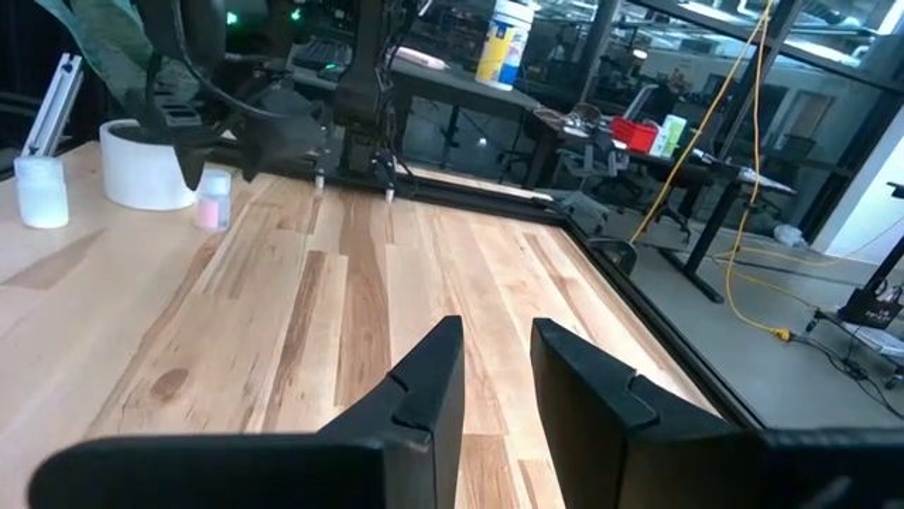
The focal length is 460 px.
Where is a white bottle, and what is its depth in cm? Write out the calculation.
Location: (43, 200)
Opposite edges: (37, 157), (46, 228)
Span in the image = √((46 − 37)² + (228 − 157)²) = 72 px
Actual span ≈ 6.4 cm
Depth = focal length × actual span / span in the image = 460 × 6.4 / 72 = 40.9 cm
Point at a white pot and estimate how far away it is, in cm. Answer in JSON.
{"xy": [146, 185], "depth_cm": 48.6}
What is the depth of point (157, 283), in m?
0.394
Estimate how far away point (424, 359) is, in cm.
8.1
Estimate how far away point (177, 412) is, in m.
0.287
